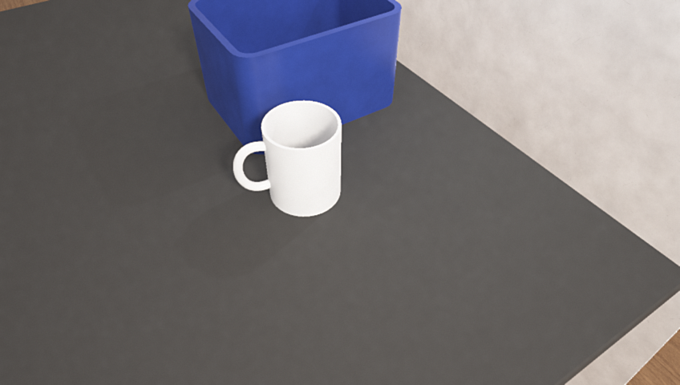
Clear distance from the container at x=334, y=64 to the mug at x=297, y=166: 4.0 cm
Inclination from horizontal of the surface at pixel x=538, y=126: 90 deg
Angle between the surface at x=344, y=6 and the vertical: 0 deg
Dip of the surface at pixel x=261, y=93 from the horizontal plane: 90 deg
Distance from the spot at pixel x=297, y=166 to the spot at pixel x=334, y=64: 16.7 cm
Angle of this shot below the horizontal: 46 deg
